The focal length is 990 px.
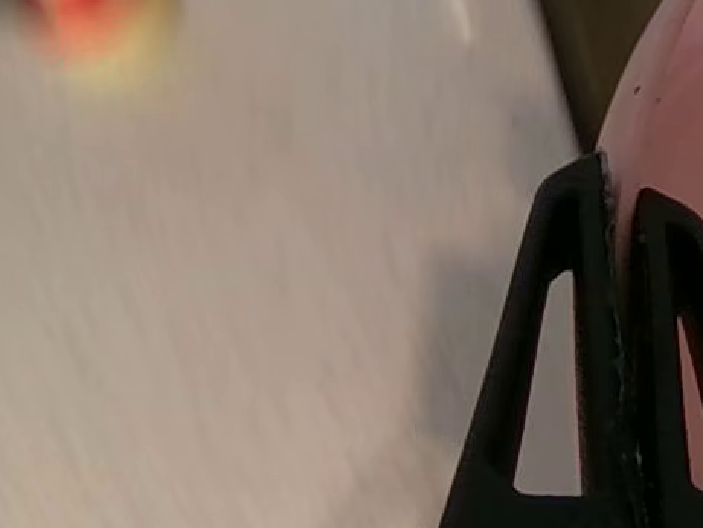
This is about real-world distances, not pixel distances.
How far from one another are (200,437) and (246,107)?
0.119m

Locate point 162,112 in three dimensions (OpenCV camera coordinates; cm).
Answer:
(-6.6, -5.5, 37.3)

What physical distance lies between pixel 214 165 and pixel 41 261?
6.5 centimetres

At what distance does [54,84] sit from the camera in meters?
0.389

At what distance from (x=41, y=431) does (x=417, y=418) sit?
0.120 meters

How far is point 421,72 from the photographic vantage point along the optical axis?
0.350 m

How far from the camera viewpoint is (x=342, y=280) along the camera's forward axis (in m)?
0.324

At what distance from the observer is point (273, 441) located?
1.015 ft

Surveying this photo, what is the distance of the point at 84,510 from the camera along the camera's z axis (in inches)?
12.54

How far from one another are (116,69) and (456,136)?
0.129 metres

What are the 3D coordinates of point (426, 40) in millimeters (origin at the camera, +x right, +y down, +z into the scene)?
(28, -80, 356)

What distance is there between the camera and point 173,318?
1.103 ft

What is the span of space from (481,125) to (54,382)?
16.2 cm

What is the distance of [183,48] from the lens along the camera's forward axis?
0.383 meters

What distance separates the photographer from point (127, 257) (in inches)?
13.73

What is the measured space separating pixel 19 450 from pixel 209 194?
100mm

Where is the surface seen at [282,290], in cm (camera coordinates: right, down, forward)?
(-2.1, 0.8, 32.9)

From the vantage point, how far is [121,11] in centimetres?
35.9
